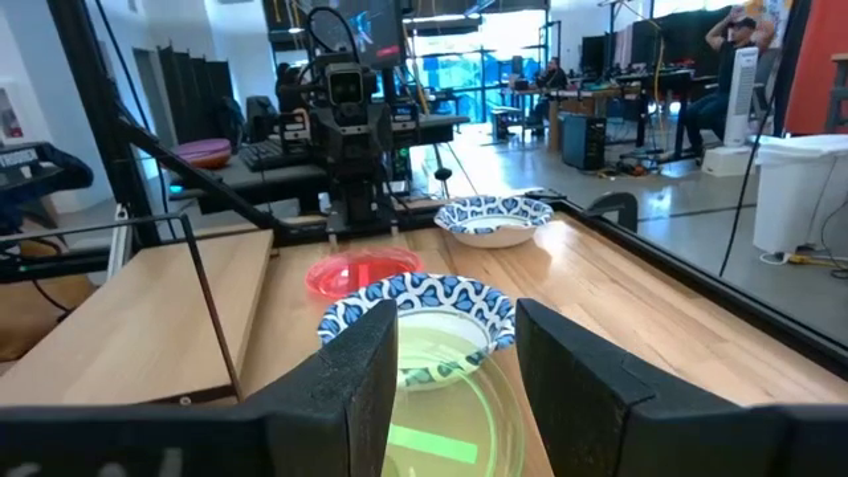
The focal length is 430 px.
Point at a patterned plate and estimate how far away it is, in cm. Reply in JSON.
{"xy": [455, 312], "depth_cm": 45.3}
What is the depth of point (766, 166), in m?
2.310
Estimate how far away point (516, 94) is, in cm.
510.7
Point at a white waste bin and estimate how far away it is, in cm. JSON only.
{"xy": [802, 163], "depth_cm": 216.4}
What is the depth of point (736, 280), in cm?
216.0
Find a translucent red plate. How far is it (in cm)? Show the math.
Position in the image: (349, 270)
Opposite edges: (308, 286), (409, 251)
Apparent size = sqrt((409 - 308)^2 + (286 - 251)^2) = 107 px
True size ≈ 15.6 cm
Depth = focal length * true size / apparent size = 430 * 15.6 / 107 = 62.7 cm
